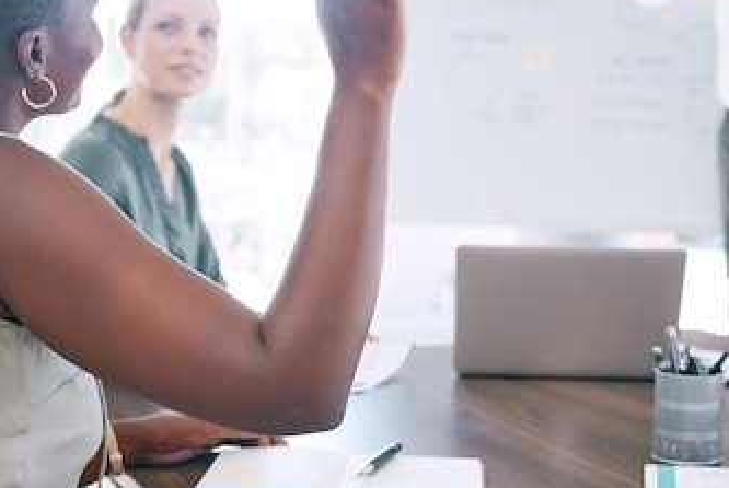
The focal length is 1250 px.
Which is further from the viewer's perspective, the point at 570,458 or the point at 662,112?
the point at 662,112

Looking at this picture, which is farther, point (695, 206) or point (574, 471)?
point (695, 206)

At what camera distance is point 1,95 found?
1130mm

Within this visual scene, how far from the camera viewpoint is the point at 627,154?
13.0 feet

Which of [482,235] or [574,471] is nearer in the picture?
[574,471]

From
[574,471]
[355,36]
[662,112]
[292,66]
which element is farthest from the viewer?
[292,66]

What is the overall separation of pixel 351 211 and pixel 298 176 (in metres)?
4.20

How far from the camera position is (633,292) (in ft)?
6.58

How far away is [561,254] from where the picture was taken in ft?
6.65

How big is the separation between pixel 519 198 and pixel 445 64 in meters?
0.50

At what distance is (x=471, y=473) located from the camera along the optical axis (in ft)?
4.79

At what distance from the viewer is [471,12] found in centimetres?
406

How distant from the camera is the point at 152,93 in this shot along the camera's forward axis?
291cm

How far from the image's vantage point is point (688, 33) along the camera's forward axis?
12.7 feet

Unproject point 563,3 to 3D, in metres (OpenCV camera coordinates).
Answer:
(0.64, -0.77, 3.97)

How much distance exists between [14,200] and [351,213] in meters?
0.26

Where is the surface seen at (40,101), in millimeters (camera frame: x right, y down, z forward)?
(-293, -129, 1148)

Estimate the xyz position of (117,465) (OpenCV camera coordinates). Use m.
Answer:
(-0.28, 0.25, 1.47)

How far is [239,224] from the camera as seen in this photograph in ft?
16.6

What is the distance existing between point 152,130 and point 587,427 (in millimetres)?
1506

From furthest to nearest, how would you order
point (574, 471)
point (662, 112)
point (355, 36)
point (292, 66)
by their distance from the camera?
point (292, 66) → point (662, 112) → point (574, 471) → point (355, 36)

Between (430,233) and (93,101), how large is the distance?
1442 mm

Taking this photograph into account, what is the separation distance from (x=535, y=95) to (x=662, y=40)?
1.44ft
